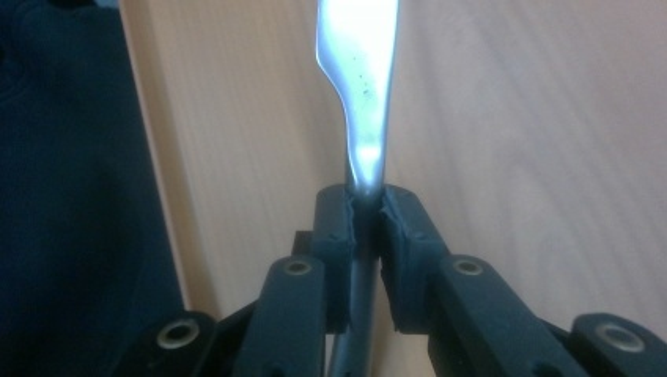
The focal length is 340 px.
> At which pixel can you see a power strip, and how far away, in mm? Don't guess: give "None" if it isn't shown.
None
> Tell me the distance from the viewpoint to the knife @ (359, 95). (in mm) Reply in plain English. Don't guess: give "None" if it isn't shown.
I'd say 84mm.
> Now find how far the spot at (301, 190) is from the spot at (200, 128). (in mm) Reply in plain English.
Best guess: 61mm.
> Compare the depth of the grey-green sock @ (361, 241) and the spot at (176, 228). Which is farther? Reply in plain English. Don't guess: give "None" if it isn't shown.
None
